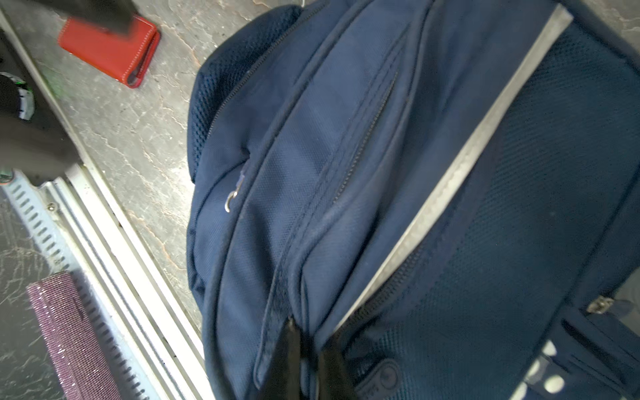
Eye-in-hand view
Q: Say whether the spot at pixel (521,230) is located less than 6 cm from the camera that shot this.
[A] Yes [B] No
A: B
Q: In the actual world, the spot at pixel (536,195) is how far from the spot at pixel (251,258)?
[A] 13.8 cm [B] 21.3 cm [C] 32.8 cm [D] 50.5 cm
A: A
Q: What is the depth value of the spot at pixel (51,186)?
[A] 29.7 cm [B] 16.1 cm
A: A
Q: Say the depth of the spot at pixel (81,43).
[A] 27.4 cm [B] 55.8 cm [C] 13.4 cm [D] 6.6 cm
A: A
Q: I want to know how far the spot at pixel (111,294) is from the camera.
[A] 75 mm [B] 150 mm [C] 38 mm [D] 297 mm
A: D
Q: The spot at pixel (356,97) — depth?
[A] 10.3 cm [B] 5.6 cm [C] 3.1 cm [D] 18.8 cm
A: A
